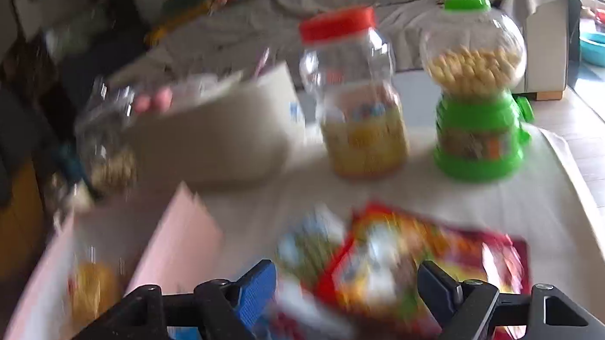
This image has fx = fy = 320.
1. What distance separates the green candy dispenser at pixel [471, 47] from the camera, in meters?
0.211
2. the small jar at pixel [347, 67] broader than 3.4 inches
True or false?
False.
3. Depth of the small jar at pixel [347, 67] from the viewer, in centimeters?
24.5
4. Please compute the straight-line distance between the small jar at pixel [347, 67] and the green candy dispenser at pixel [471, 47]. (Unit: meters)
0.099
